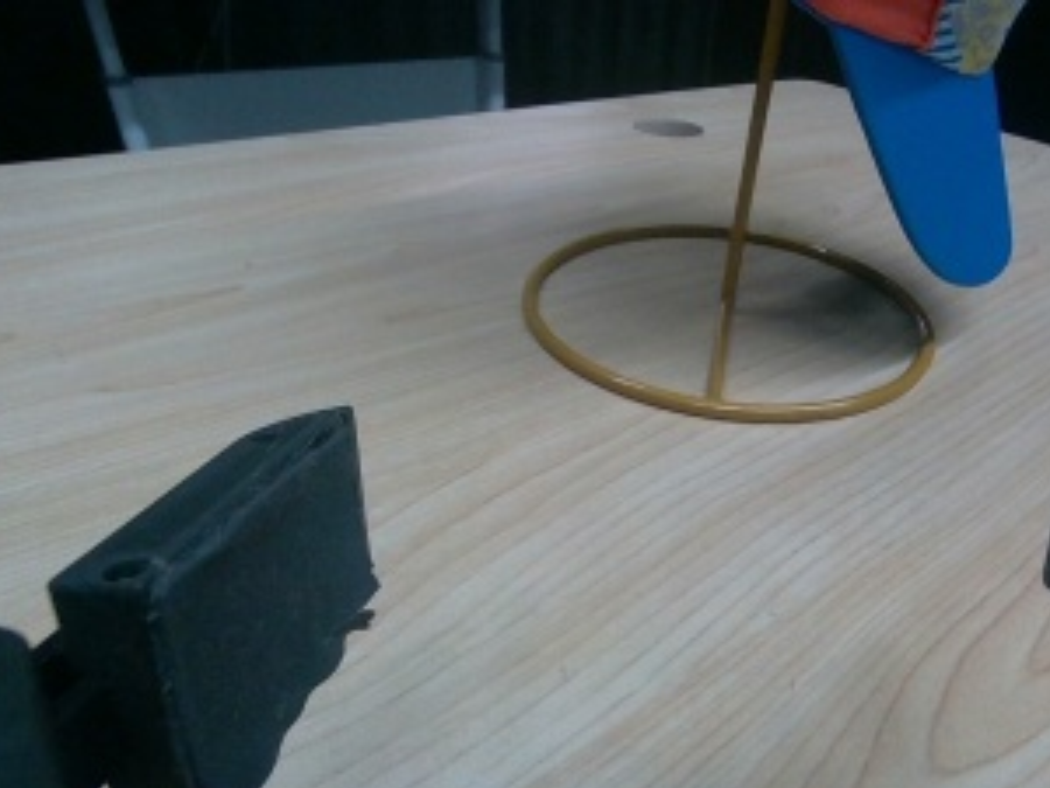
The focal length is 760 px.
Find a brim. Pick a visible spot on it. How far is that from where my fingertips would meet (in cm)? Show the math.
Where the fingertips would meet: pixel (701, 471), depth ≈ 11.4 cm
Brim: pixel (929, 106), depth ≈ 22.8 cm
Forward = object depth - fingertip depth = 22.8 - 11.4 = 11.4 cm
Right of the fingertips ≈ 7.9 cm
Down from the fingertips ≈ -10.2 cm
Distance = √(forward² + right² + down²) = √(11.4² + 7.9² + (-10.2)²) = 17.2 cm
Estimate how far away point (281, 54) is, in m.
1.723
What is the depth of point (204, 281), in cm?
29.4
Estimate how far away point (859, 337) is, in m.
0.293
